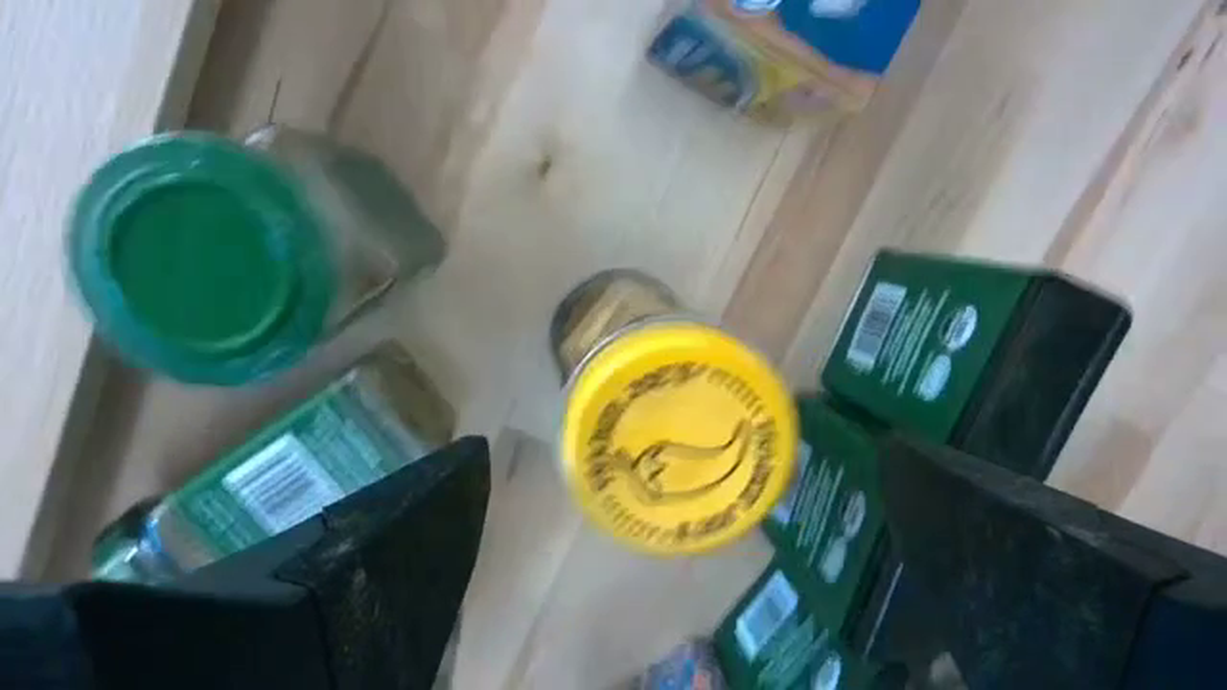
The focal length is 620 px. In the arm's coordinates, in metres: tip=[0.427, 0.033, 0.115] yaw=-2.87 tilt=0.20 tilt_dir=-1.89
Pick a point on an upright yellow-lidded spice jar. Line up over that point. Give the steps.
Upright yellow-lidded spice jar: at (675, 439)
Where the gripper would land: (654, 420)
Gap right in the image ≈ 0.004 m
Gap up in the image ≈ -0.004 m
Image right, in the arm's axes = (cos(yaw), sin(yaw)) = (cos(-2.87), sin(-2.87)) = (-0.963, -0.268)
Image up, in the arm's axes = (-sin(yaw), cos(yaw)) = (0.268, -0.963)
Move = gap right * image right + gap up * image up = 0.004 * (-0.963, -0.268) + (-0.004) * (0.268, -0.963) = (-0.005, 0.003) m
Target = tip + move = (0.427, 0.033) + (-0.005, 0.003) = (0.422, 0.036) m
Distance to move = sqrt((-0.005)^2 + 0.003^2) = 0.006 m
Lined up before moving (within 0.02 m)? 0.006 < 0.02, so yes
